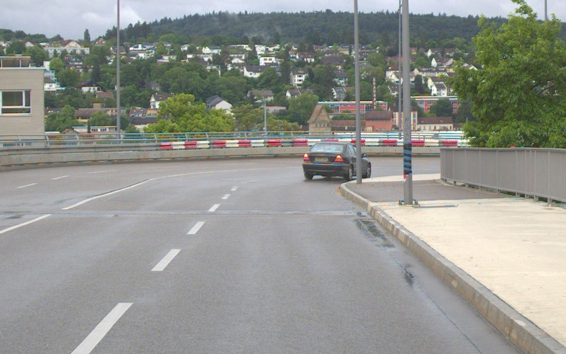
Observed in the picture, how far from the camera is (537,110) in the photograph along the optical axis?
37.4 meters

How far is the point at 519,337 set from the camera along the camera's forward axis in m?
10.3

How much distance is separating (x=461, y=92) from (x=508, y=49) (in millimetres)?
2336

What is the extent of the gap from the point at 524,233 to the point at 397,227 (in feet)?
13.7

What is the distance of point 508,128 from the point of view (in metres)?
38.2

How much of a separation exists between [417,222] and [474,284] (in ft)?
27.1

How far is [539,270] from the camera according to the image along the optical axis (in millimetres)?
13821

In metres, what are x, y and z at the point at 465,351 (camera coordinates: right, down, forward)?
(1.28, 1.21, 10.04)

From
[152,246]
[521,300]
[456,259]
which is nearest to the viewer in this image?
[521,300]

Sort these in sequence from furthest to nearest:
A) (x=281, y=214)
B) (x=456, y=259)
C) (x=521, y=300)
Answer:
1. (x=281, y=214)
2. (x=456, y=259)
3. (x=521, y=300)

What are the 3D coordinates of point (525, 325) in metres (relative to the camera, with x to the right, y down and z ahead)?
(1.76, 1.07, 10.41)

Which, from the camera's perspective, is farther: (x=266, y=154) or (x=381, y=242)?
(x=266, y=154)

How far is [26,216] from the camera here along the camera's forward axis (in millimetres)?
25837

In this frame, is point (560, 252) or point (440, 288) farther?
point (560, 252)

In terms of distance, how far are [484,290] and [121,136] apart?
163 ft

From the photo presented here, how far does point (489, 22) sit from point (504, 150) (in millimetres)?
7362

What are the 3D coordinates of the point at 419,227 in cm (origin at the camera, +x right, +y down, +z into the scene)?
(193, 71, 2031)

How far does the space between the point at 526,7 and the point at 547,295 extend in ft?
90.2

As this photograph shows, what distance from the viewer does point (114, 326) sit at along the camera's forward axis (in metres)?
11.1

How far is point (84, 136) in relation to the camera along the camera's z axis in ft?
192

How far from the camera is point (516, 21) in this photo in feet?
126

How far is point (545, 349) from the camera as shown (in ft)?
30.4

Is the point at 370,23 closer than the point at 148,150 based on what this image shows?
Yes
